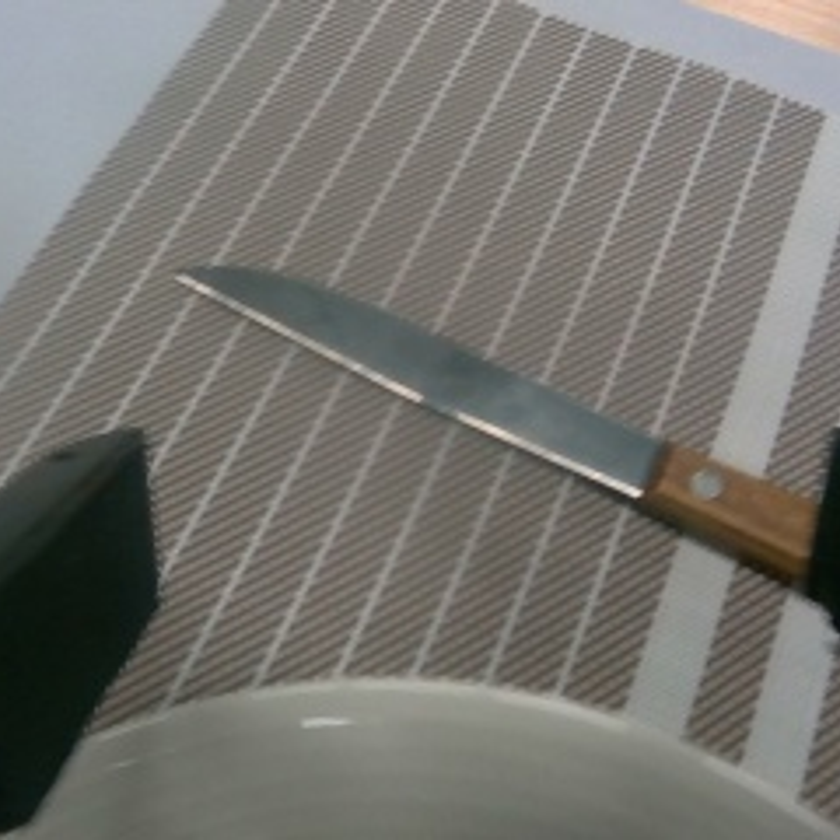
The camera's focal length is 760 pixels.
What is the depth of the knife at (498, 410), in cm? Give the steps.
Actual size ≈ 1.5 cm
Endpoints: (486, 435), (517, 372)
Size in the image = sqrt((517 - 486)^2 + (435 - 372)^2) = 70 px
Distance = focal length * actual size / size in the image = 760 * 1.5 / 70 = 16.3 cm
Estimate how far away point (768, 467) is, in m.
0.156
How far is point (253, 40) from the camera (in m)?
0.194
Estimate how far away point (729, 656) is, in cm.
14.3
